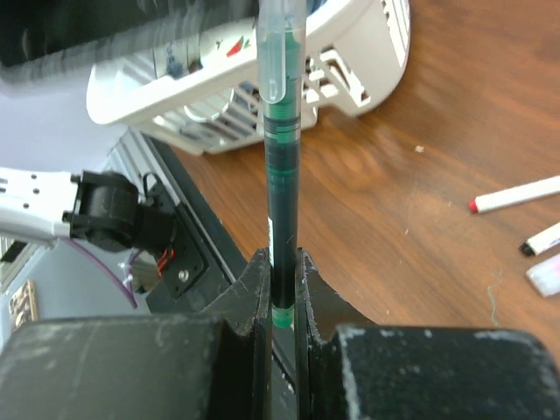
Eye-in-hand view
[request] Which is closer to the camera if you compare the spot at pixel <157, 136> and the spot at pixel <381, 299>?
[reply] The spot at pixel <381, 299>
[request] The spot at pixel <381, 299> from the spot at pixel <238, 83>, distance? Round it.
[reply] Roughly 24 cm
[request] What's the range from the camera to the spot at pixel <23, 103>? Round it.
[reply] Roughly 55 cm
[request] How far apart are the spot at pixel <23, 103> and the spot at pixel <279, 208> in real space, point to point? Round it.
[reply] Roughly 65 cm
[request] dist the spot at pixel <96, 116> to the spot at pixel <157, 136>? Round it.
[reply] Roughly 7 cm
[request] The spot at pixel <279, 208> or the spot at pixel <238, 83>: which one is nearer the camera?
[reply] The spot at pixel <279, 208>
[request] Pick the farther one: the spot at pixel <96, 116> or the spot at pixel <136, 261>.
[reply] The spot at pixel <136, 261>
